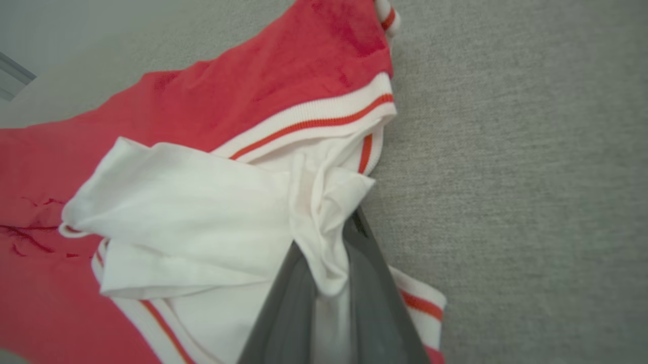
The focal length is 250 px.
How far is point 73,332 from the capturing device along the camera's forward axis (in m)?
0.113

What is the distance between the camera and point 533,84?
0.098 meters

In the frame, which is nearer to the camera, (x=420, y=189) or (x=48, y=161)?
(x=420, y=189)

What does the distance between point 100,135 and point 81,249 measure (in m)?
0.066

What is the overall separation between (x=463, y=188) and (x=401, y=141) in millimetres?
30

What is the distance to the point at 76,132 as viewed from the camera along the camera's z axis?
0.152m

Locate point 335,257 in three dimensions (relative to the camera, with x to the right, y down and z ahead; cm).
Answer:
(0.3, 2.3, 7.5)

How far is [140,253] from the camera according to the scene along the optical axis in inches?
3.84

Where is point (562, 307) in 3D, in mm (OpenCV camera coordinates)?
(69, 37, 69)

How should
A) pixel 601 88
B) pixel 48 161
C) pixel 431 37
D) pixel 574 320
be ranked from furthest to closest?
pixel 48 161, pixel 431 37, pixel 601 88, pixel 574 320

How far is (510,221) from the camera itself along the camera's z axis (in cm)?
8.2

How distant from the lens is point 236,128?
11.8 centimetres

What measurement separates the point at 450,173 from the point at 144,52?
0.908ft

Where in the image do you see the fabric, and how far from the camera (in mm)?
(324,243), 75 mm

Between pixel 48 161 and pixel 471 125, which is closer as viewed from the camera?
pixel 471 125

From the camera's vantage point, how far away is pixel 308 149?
0.338 feet

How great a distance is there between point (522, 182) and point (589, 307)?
0.040 meters

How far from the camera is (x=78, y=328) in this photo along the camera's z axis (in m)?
0.112
